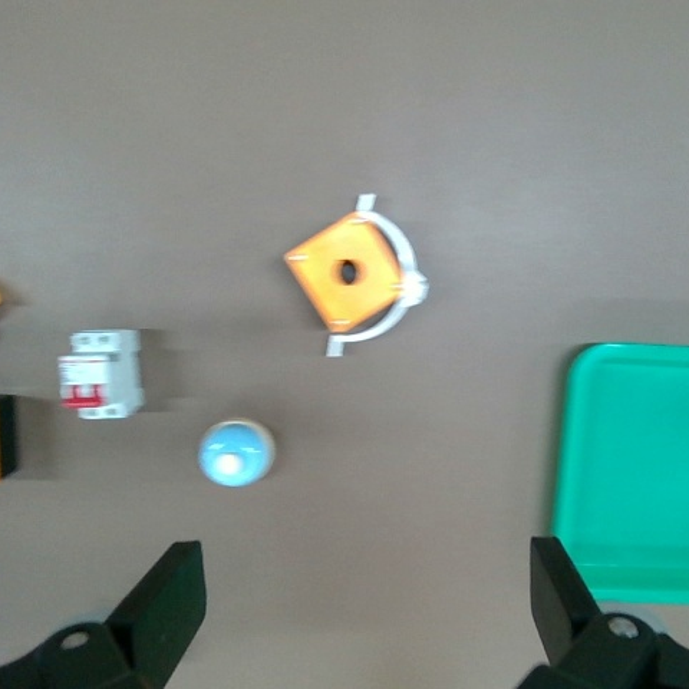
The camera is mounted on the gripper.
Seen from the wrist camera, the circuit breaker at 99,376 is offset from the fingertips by 24.1 cm to the left.
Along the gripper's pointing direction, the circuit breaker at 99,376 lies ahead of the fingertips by 30.4 cm.
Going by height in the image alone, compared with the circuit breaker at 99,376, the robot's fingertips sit lower.
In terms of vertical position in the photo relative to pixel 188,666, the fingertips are further up.
